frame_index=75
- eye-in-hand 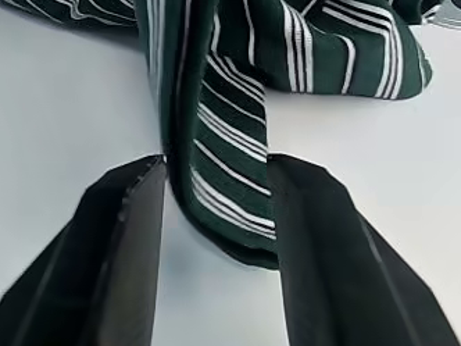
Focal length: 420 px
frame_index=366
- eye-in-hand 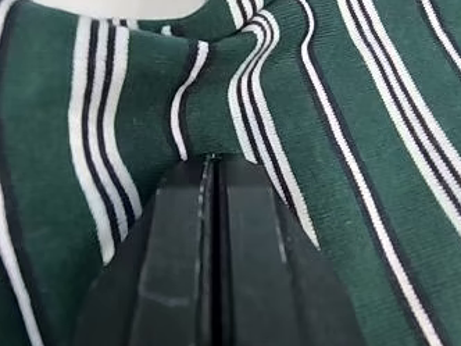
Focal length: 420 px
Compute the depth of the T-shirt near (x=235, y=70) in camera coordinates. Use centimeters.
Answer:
10.5 centimetres
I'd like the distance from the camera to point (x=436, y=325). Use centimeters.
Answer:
8.8 centimetres
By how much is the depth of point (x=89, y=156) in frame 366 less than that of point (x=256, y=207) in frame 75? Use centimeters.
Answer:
7.1 centimetres
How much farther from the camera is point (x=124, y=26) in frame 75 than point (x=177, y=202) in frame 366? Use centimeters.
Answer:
16.5 centimetres
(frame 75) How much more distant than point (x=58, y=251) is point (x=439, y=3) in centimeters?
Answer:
19.0 centimetres
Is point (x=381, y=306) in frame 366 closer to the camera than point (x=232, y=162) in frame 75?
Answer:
Yes
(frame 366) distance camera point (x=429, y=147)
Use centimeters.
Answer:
10.8 centimetres
